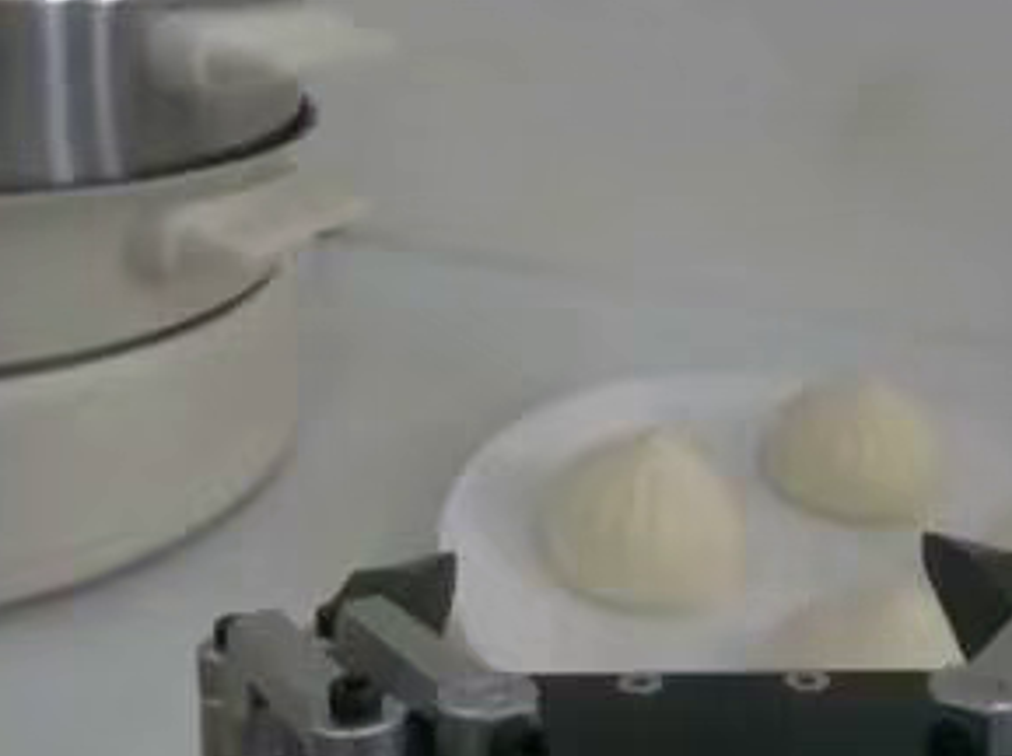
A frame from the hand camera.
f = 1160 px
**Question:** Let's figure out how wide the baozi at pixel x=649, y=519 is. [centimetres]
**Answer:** Something like 7.9 centimetres.

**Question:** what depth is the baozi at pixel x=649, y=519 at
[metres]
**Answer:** About 0.442 metres from the camera.

